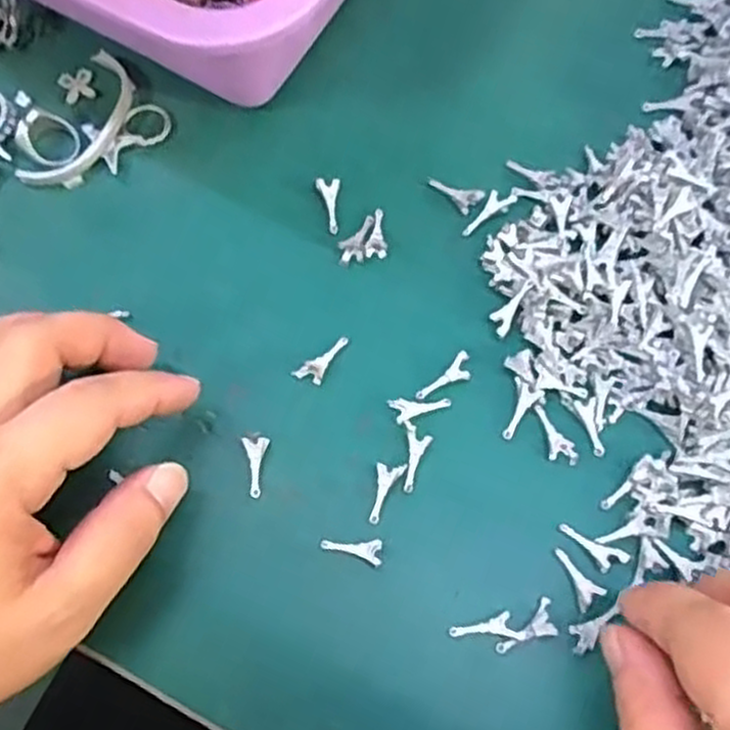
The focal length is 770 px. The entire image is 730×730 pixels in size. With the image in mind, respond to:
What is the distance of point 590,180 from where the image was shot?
11.88 inches

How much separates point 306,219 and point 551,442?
0.13m

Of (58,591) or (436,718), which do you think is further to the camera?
(436,718)

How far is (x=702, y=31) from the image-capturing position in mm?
325

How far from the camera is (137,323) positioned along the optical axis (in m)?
0.29

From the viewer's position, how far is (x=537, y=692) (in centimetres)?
25.3

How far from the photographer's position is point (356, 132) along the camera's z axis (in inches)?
12.47

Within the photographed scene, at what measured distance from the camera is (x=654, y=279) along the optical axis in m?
0.28

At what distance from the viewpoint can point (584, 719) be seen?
25.0cm

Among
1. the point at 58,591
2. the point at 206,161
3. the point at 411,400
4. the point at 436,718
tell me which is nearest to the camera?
the point at 58,591

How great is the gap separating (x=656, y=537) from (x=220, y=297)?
178 mm

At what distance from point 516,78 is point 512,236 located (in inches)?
3.31

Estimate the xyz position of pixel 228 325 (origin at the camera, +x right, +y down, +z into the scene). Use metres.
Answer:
(-0.051, -0.015, 0.290)

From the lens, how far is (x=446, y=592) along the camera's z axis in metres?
0.26

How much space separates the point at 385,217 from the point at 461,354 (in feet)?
0.21

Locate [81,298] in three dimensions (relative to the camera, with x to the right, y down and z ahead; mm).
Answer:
(-108, -26, 295)

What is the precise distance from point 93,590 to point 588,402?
6.88 inches

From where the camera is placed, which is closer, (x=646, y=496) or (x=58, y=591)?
(x=58, y=591)

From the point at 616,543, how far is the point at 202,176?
0.21m

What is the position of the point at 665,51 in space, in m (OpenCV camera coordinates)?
(0.126, -0.132, 0.326)

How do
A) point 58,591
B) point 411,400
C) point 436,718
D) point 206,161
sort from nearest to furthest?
point 58,591 < point 436,718 < point 411,400 < point 206,161

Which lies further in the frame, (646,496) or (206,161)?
(206,161)

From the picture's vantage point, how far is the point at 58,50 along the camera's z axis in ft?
1.09
